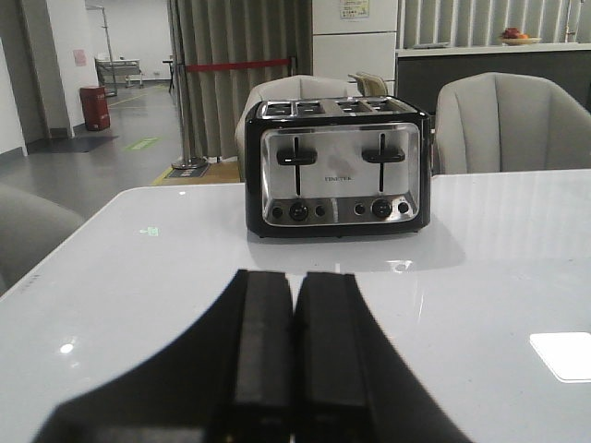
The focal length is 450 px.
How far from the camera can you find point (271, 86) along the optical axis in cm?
157.5

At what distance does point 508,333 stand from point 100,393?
17.39 inches

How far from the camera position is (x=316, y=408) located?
0.071m

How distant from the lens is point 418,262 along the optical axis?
576 mm

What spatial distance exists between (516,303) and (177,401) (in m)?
0.491

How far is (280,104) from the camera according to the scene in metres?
0.746

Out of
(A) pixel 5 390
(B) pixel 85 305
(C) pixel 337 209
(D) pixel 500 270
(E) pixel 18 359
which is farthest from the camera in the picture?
(C) pixel 337 209

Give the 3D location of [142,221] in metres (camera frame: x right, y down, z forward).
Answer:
(-0.254, 0.035, 0.752)

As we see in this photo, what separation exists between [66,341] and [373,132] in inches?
16.74

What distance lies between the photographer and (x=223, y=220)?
29.23 inches

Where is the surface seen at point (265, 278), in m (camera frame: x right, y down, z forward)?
(-0.008, 0.019, 0.113)

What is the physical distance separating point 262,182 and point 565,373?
0.396m

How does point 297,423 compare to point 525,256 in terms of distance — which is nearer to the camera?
point 297,423

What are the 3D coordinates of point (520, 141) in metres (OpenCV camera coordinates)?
(0.686, -0.182, 1.398)

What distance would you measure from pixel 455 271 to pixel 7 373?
47.6 cm

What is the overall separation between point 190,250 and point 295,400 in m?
0.581

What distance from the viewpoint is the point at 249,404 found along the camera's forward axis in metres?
0.073

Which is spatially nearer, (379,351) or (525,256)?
(379,351)

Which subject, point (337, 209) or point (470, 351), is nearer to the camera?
point (470, 351)

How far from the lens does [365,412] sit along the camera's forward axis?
0.228 feet

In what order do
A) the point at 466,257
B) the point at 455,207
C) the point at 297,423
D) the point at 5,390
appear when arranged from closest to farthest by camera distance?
the point at 297,423, the point at 5,390, the point at 466,257, the point at 455,207

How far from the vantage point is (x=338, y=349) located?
85mm

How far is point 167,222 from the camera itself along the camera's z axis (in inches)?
29.25
